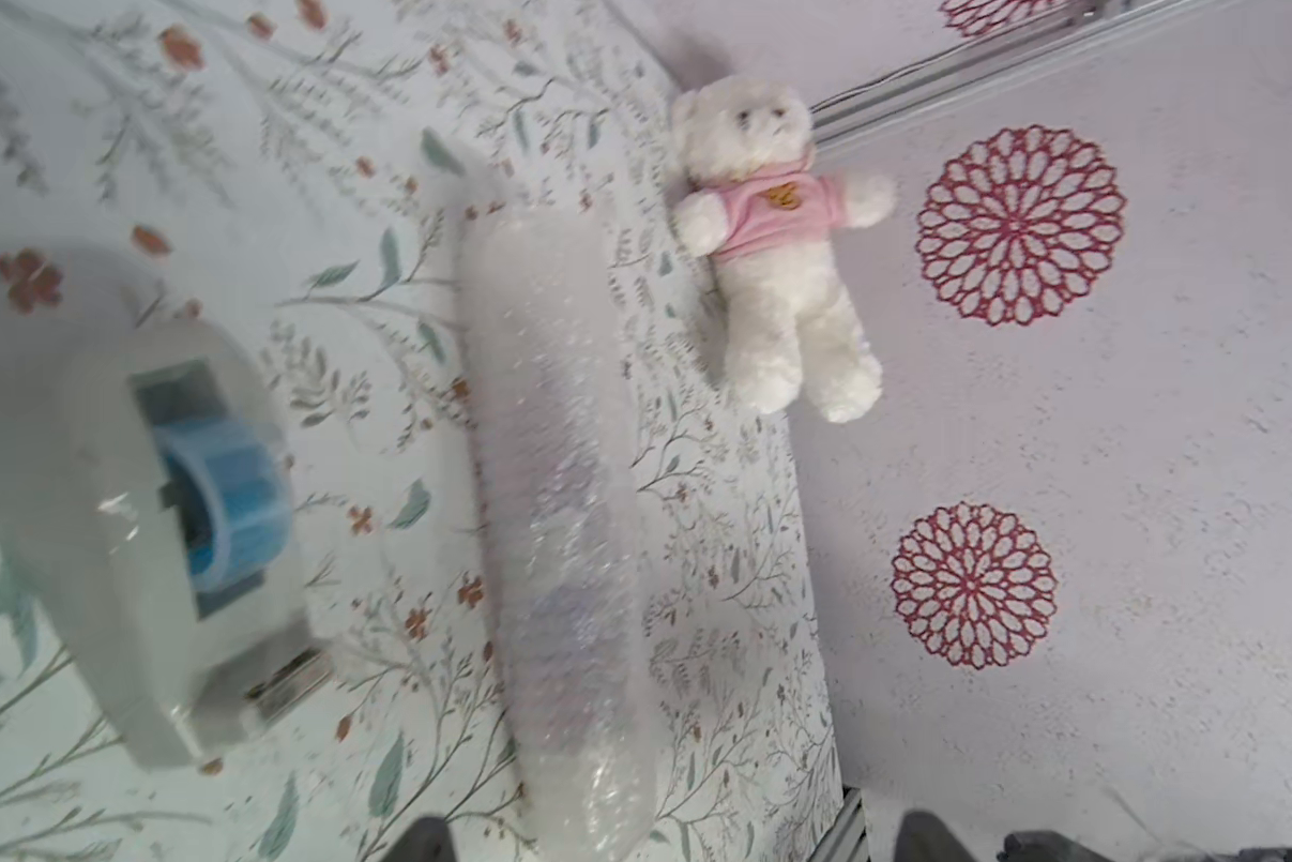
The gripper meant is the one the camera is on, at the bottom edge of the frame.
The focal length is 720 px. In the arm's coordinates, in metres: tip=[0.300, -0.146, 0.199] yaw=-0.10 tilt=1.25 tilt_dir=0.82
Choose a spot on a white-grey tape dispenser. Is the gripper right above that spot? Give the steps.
White-grey tape dispenser: at (153, 517)
Where the gripper would land: (31, 806)
Gap right in the picture ≈ -0.008 m (as if seen from straight overhead; perspective puts the point's pixel right of the landing spot)
Gap up in the picture ≈ 0.062 m
Picture right, in the arm's axes = (cos(yaw), sin(yaw)) = (cos(-0.10), sin(-0.10)) = (0.995, -0.100)
Picture up, in the arm's axes = (-sin(yaw), cos(yaw)) = (0.100, 0.995)
Move = gap right · picture right + gap up · picture up = -0.008 · (0.995, -0.100) + 0.062 · (0.100, 0.995) = (-0.002, 0.062) m
Goal = tip + move = (0.300, -0.146) + (-0.002, 0.062) = (0.298, -0.084) m
Length of the move = √((-0.002)² + 0.062²) = 0.062 m
Lined up (within 0.02 m)? 0.062 ≥ 0.02, so no
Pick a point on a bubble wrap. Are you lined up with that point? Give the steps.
Bubble wrap: at (559, 530)
Where the gripper would land: (31, 806)
Gap right in the picture ≈ 0.151 m
Gap up in the picture ≈ 0.098 m
Picture right, in the arm's axes = (cos(yaw), sin(yaw)) = (cos(-0.10), sin(-0.10)) = (0.995, -0.100)
Picture up, in the arm's axes = (-sin(yaw), cos(yaw)) = (0.100, 0.995)
Move = gap right · picture right + gap up · picture up = 0.151 · (0.995, -0.100) + 0.098 · (0.100, 0.995) = (0.160, 0.082) m
Goal = tip + move = (0.300, -0.146) + (0.160, 0.082) = (0.460, -0.064) m
Length of the move = √(0.160² + 0.082²) = 0.180 m
Lined up (within 0.02 m)? 0.180 ≥ 0.02, so no
